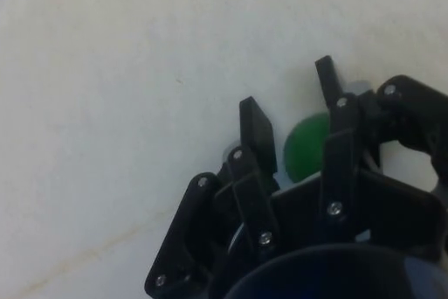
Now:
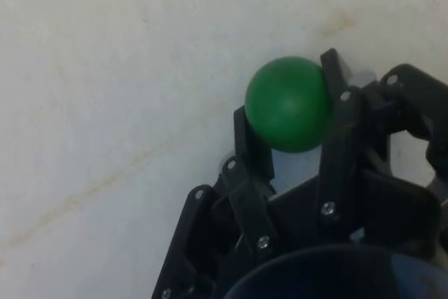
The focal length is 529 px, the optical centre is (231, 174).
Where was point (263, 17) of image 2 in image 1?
[296, 87]
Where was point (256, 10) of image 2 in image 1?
[290, 80]
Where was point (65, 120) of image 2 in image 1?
[89, 175]
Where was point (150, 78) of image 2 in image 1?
[179, 138]
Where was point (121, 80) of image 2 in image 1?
[149, 139]
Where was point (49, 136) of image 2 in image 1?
[71, 190]
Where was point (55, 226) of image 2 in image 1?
[70, 279]
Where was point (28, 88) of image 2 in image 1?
[54, 142]
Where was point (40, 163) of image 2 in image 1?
[60, 215]
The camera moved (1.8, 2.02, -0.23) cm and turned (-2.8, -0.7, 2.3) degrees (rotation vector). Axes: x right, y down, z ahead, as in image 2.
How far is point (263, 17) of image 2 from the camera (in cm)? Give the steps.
Same point in image 1: (296, 87)
Lens distortion: small
Without the rotation = (296, 87) rotated by (2.8, 0.7, -2.3) degrees = (299, 57)
Shift in y = 57 - 17 = 40 px
Pixels from centre = 57 - 174 = -117 px
Depth = (focal length * move down - pixels from centre * move ahead) / shift = (529 * 2.02 - (-117) * (-0.23)) / 40 = (1068.58 - 26.91) / 40 = 1041.67 / 40 = 26.0 cm
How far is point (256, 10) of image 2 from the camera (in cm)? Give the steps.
Same point in image 1: (290, 80)
Lens distortion: small
Without the rotation = (290, 80) rotated by (2.8, 0.7, -2.3) degrees = (293, 50)
Shift in y = 50 - 10 = 40 px
Pixels from centre = 50 - 174 = -124 px
Depth = (focal length * move down - pixels from centre * move ahead) / shift = (529 * 2.02 - (-124) * (-0.23)) / 40 = (1068.58 - 28.52) / 40 = 1040.06 / 40 = 26.0 cm
